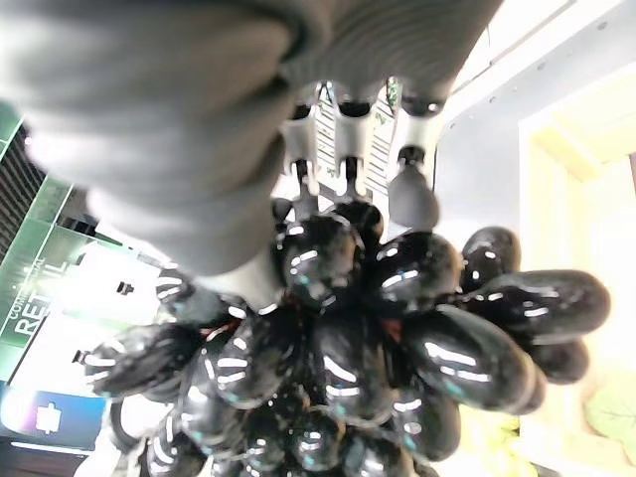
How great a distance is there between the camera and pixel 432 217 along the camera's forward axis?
11.4 centimetres

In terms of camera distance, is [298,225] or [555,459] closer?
[298,225]

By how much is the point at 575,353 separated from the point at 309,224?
3.65 inches

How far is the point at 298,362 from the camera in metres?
0.094

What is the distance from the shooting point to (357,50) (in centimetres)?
6.5

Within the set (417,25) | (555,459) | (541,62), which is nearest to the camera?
(417,25)

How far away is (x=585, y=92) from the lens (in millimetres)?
360

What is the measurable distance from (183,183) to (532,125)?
498 millimetres

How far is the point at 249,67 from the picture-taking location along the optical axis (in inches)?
1.88

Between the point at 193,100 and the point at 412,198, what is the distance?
0.091 meters

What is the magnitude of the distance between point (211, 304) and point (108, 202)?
0.155 ft

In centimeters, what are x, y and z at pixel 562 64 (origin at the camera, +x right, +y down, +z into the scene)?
(51.8, -37.6, 62.0)

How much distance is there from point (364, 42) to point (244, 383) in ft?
0.284

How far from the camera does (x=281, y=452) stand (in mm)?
111

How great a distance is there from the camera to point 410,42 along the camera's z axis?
6.6 cm

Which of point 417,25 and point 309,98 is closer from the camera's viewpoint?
point 417,25

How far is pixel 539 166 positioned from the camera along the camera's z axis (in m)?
0.406

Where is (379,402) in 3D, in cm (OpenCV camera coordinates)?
(2.1, 4.1, 8.6)

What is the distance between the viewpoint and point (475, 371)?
83 mm

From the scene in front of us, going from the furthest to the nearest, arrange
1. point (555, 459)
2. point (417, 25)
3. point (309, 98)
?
point (555, 459)
point (309, 98)
point (417, 25)

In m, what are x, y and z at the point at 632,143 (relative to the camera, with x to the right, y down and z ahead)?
(0.424, -0.141, 0.397)

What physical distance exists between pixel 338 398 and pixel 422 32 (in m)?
0.090

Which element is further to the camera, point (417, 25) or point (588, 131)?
point (588, 131)
